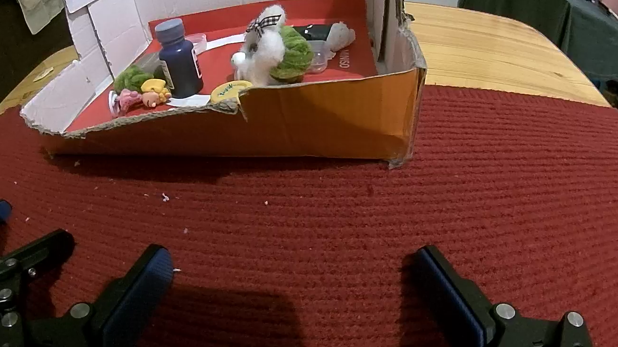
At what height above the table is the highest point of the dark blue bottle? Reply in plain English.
It reaches 6.1 centimetres.
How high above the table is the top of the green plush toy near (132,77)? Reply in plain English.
It reaches 3.3 centimetres.
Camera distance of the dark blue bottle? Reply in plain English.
About 18.7 centimetres.
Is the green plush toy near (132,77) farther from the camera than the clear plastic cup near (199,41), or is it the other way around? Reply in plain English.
The clear plastic cup is further.
